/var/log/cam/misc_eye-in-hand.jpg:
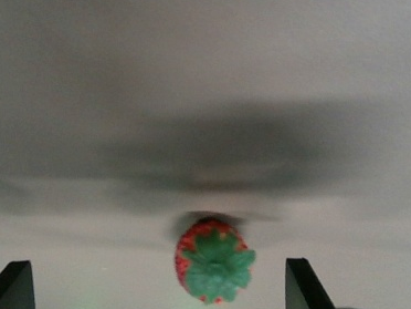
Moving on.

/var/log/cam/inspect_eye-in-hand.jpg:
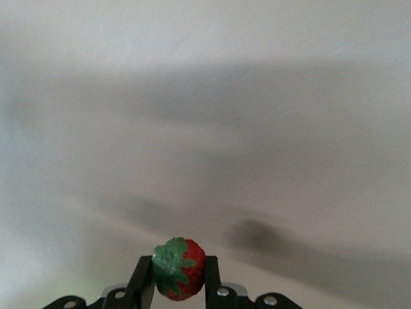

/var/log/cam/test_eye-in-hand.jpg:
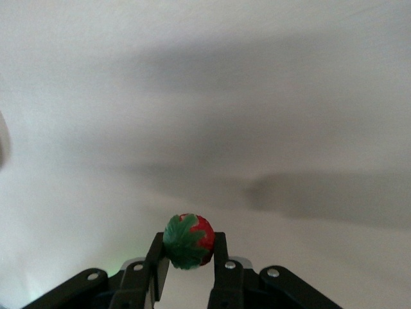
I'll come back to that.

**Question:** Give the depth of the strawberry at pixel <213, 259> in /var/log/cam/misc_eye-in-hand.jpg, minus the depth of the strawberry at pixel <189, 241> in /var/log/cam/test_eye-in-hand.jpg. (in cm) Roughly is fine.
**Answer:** 3 cm

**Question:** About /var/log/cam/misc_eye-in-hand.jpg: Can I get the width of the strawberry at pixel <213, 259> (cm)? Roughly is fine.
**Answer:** ~3 cm

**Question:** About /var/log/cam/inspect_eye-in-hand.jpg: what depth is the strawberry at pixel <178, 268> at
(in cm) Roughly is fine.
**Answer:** ~14 cm

